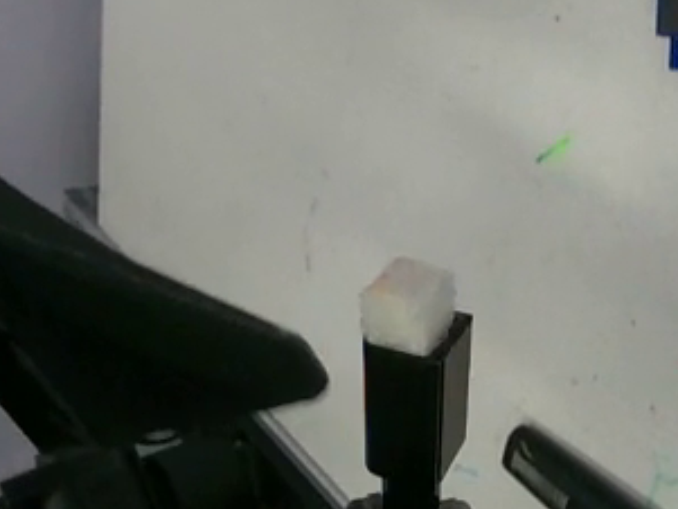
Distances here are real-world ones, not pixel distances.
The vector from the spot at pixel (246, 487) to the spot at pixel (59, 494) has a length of 11cm.
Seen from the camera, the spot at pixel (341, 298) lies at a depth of 47cm.
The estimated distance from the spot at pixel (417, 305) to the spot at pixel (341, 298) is 36cm.
